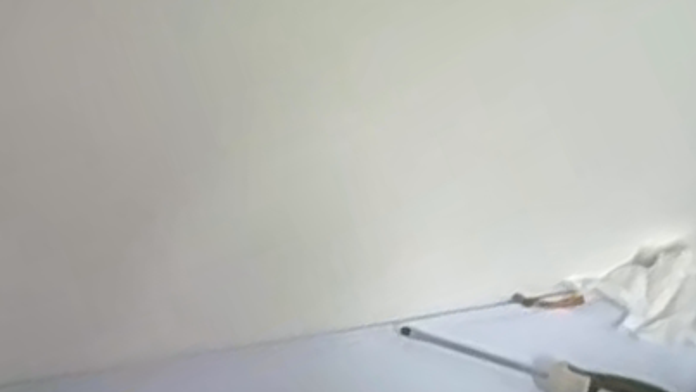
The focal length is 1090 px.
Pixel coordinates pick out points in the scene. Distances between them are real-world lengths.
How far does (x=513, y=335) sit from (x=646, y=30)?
0.748ft

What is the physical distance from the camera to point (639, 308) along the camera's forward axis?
74.0 cm

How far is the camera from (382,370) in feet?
2.379

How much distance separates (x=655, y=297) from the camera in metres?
0.737

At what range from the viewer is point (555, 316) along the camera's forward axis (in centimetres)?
75.4

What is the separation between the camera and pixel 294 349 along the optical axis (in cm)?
73.7

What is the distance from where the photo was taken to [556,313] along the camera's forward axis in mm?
756

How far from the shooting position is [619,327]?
738 millimetres

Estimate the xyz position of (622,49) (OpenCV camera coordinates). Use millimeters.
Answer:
(189, -101, 735)

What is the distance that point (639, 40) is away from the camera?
727 mm

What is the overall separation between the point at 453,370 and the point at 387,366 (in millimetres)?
44

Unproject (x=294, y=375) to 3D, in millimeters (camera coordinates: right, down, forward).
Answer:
(-35, 119, 735)

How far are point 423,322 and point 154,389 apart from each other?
0.602ft

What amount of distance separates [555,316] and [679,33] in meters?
0.212

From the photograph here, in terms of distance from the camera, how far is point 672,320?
0.730 metres

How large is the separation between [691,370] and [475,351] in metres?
0.149

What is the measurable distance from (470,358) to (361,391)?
7.5 cm

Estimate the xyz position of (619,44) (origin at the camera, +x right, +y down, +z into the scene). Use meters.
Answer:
(0.187, -0.105, 0.736)
